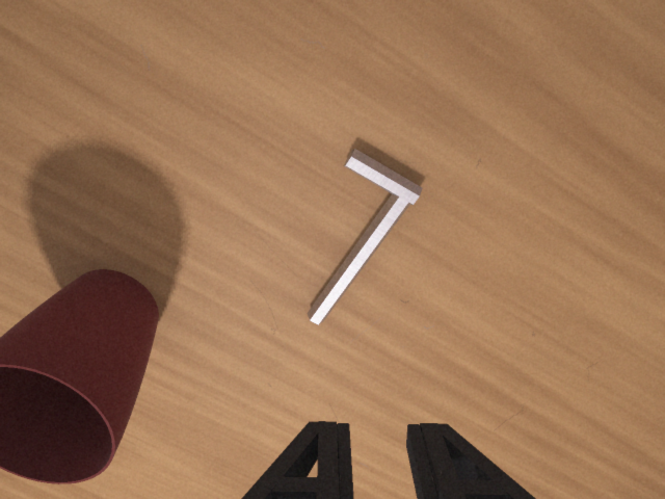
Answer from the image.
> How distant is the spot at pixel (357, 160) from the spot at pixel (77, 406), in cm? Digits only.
14.6
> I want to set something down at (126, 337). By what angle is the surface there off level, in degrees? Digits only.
82
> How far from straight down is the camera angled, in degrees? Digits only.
32
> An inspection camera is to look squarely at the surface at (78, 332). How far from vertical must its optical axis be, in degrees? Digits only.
84
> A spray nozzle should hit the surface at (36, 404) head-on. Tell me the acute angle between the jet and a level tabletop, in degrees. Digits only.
7
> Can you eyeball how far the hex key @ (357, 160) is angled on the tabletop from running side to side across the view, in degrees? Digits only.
60
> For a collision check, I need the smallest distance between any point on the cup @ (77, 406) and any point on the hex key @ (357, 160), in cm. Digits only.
6.1
